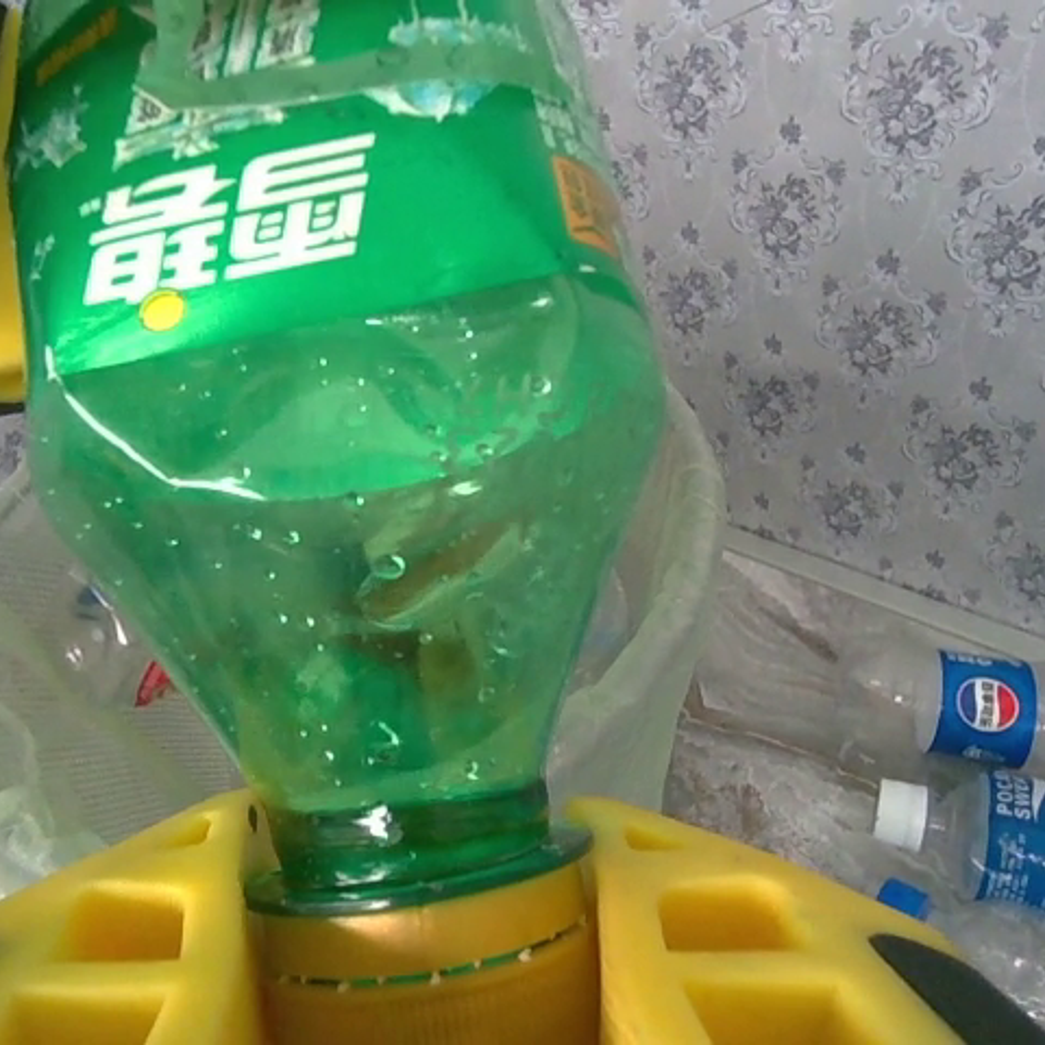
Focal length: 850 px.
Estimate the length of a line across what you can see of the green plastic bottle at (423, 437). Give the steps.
Actual span ≈ 5.3 cm
Edges: (31, 467), (663, 420)
Apparent span = sqrt((663 - 31)^2 + (467 - 420)^2) = 634 px
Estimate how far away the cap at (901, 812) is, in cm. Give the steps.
Actual span ≈ 3.0 cm
Edges: (896, 845), (907, 783)
Apparent span = sqrt((907 - 896)^2 + (845 - 783)^2) = 63 px
Distance from the camera = focal length * actual span / apparent span = 850 * 3.0 / 63 = 40.5 cm
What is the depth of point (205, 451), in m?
0.062
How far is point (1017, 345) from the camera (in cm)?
43.2
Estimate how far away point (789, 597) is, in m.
0.562
